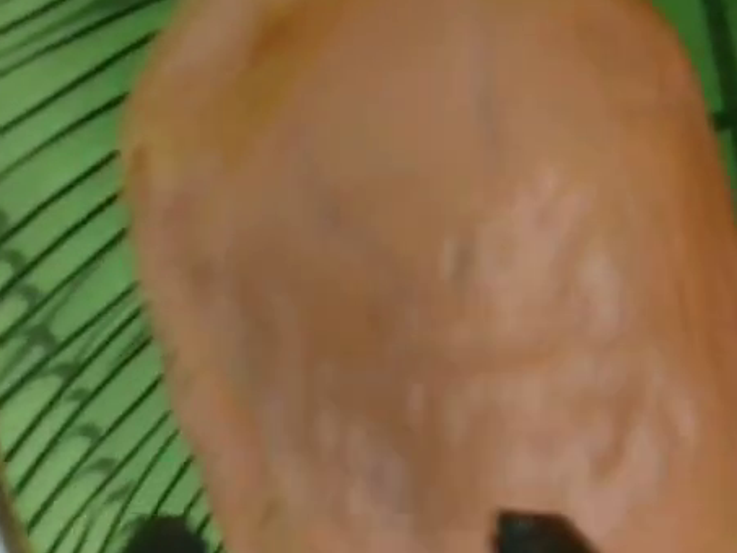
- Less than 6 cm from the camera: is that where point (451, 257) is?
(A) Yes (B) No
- (B)
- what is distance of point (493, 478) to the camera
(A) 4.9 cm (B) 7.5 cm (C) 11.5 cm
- (C)
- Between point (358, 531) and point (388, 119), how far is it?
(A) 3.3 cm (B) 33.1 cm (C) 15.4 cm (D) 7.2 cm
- (A)
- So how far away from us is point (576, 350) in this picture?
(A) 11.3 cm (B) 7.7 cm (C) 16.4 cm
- (A)
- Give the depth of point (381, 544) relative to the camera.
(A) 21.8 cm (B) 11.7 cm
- (B)
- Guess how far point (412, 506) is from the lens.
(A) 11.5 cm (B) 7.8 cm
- (A)
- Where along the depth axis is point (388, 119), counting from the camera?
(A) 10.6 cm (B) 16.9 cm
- (A)
